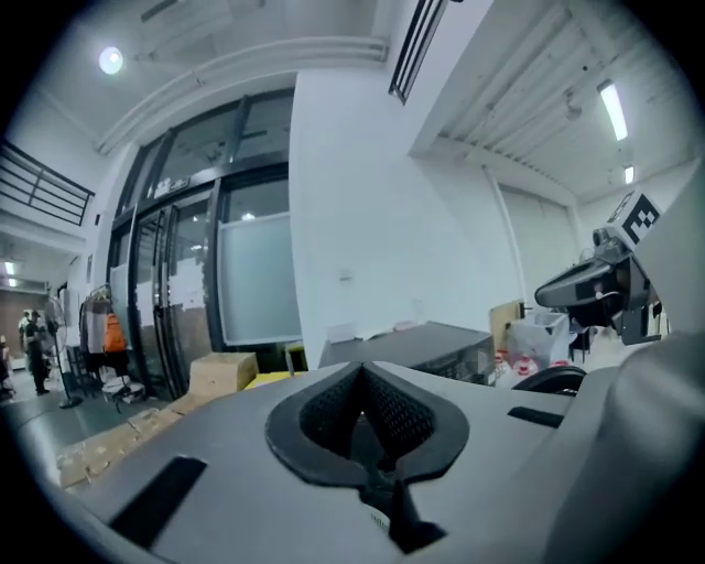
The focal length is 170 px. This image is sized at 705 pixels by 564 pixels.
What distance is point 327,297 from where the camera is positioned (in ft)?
4.03

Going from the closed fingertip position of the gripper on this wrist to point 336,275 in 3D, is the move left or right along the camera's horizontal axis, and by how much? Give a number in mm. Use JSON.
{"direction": "left", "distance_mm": 168}

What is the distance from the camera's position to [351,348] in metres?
0.66

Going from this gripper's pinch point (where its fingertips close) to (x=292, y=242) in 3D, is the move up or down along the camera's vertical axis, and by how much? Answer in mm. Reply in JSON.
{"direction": "up", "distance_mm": 343}

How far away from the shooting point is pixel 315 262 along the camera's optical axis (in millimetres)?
1239

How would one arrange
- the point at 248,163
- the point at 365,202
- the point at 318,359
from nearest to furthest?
the point at 318,359, the point at 365,202, the point at 248,163

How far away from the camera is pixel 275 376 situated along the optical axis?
1.05 metres

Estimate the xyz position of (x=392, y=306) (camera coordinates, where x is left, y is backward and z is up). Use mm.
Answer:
(-276, -1287, -210)

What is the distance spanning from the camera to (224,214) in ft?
5.10

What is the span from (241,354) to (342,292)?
3.322 ft

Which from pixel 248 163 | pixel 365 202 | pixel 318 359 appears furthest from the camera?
pixel 248 163

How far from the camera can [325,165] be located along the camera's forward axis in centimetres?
132.7

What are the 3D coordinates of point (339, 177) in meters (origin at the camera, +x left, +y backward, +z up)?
(0.157, -1.332, 0.905)

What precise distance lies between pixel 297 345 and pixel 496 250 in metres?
2.28

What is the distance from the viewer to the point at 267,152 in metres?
1.54

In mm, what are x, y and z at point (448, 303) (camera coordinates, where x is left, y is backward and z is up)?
(-803, -1356, -205)

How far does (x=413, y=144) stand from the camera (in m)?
1.35

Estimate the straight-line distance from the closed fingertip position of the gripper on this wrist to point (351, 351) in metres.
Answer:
0.56

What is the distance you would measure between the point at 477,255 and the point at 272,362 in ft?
7.55

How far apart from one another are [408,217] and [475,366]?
1258 millimetres

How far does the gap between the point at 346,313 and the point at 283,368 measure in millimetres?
919

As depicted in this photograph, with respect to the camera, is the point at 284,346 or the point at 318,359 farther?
the point at 284,346

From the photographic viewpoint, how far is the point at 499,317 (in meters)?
1.39

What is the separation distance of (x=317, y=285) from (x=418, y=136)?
5.434 feet

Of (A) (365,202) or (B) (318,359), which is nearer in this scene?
(B) (318,359)

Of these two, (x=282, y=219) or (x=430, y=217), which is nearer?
(x=430, y=217)

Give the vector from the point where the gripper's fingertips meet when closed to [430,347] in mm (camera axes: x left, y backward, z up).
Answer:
(-237, -407, -175)
